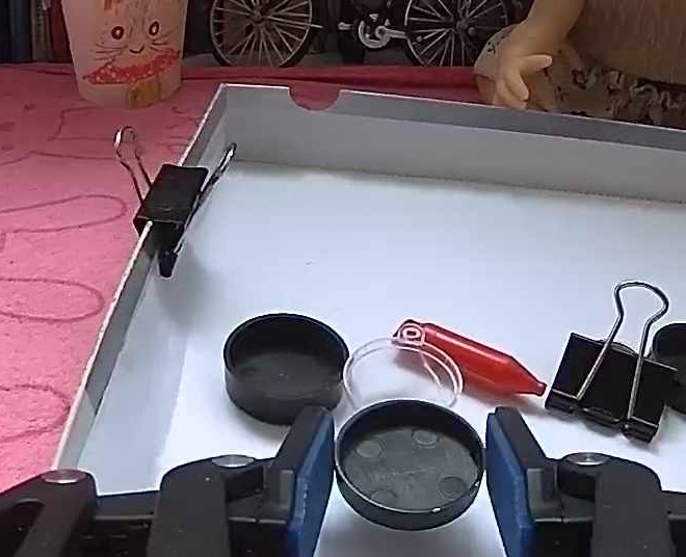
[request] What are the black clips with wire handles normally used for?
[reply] Holding sheets of paper together.
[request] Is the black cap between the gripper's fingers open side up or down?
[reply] It is open side up.
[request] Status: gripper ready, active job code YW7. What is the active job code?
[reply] The active job code is YW7.
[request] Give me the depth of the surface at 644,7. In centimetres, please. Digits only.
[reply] 33.3
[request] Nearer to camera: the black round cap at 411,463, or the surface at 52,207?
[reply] black round cap at 411,463
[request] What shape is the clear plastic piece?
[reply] It is a round ring shape with a small loop on its edge.
